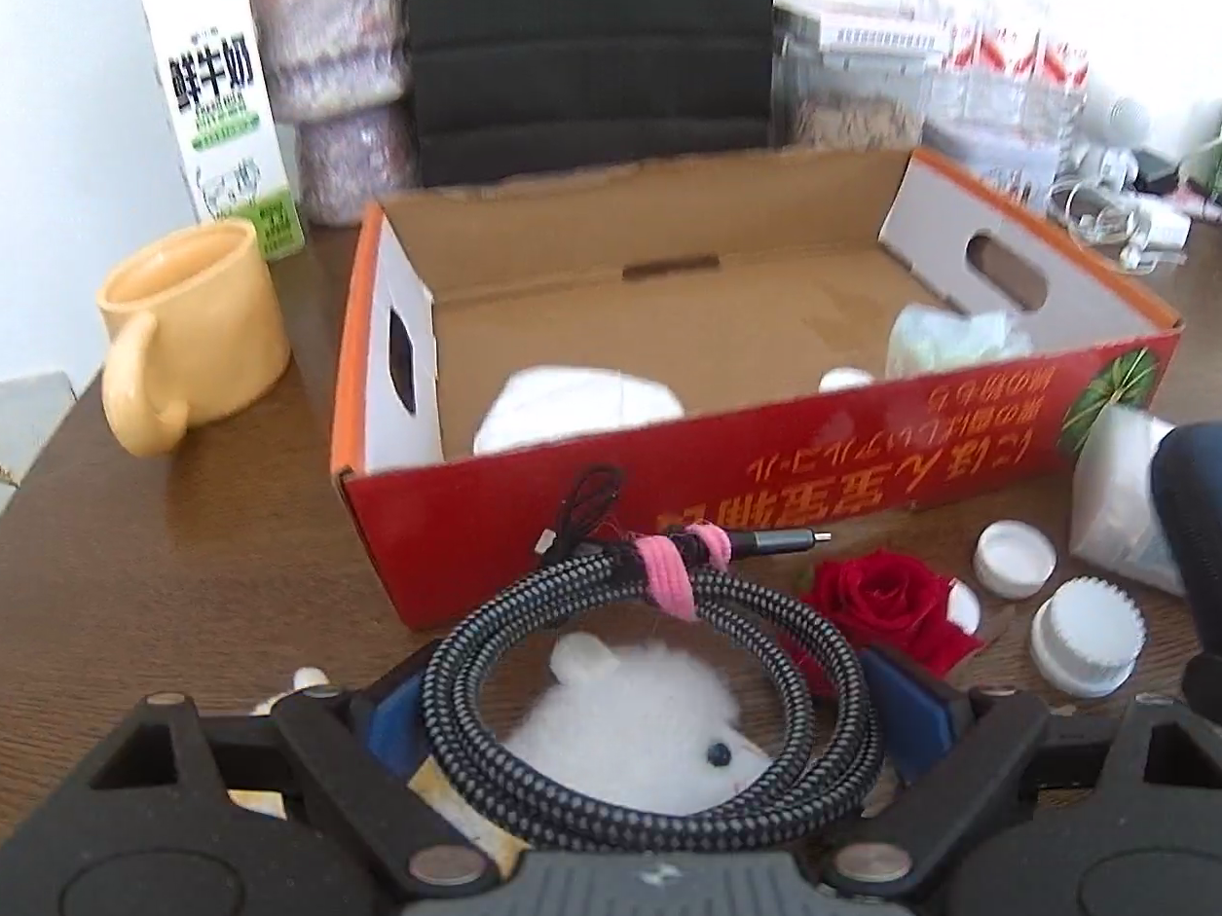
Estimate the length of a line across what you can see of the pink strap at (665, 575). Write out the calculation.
Real size ≈ 1.9 cm
Edge pixels: (654, 535), (677, 617)
Apparent size = √((677 − 654)² + (617 − 535)²) = 85 px
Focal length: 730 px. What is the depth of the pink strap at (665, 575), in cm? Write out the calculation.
Distance from the camera = focal length × real size ÷ apparent size = 730 × 1.9 ÷ 85 = 16.3 cm
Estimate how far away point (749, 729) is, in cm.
16.7
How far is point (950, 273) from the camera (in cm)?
38.9
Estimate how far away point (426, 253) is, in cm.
37.0
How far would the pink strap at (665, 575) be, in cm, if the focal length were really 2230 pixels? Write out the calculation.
Distance from the camera = focal length × real size ÷ apparent size = 2230 × 1.9 ÷ 85 = 49.8 cm
